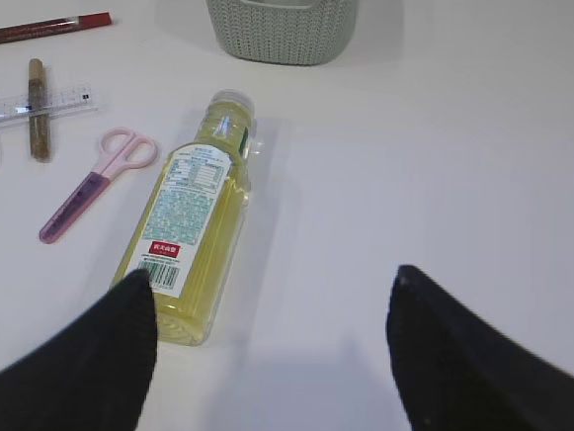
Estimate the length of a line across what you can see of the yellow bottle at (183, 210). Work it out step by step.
Physical size ≈ 7.0 cm
Edges: (149, 199), (240, 230)
Size in pixels = √((240 − 149)² + (230 − 199)²) = 96 px
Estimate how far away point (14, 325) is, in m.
0.334
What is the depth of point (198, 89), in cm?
48.0
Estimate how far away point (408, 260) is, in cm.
37.1
